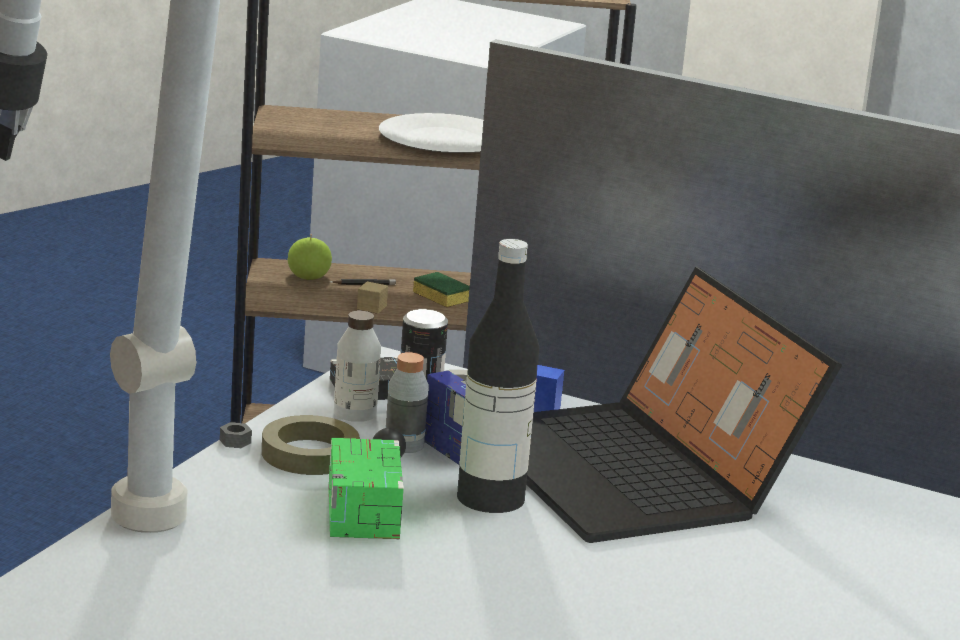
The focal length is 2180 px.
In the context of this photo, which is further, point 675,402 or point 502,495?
point 675,402

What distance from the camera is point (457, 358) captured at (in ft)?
15.976

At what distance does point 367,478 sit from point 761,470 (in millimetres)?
451

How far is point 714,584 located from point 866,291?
691 mm

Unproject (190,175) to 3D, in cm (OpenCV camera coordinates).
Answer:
(-28.5, -14.2, 214.7)

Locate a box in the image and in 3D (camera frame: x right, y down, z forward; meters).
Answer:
(365, 488), at (-0.120, 0.177, 2.298)

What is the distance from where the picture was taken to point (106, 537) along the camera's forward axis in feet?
7.466

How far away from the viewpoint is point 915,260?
280.2cm

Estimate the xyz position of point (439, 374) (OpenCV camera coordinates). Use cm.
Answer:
(-4.7, 6.3, 253.3)

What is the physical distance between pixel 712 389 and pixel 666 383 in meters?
0.087

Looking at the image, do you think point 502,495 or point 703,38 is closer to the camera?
point 502,495

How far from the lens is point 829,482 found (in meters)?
2.545

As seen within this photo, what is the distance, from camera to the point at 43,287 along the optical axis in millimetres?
5415

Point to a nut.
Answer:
[235, 435]

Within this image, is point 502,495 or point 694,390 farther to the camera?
point 694,390

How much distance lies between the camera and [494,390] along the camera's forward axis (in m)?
2.348

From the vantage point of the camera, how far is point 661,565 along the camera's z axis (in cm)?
231.6

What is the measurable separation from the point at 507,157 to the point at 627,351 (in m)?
0.316

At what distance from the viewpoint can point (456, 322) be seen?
378.4cm
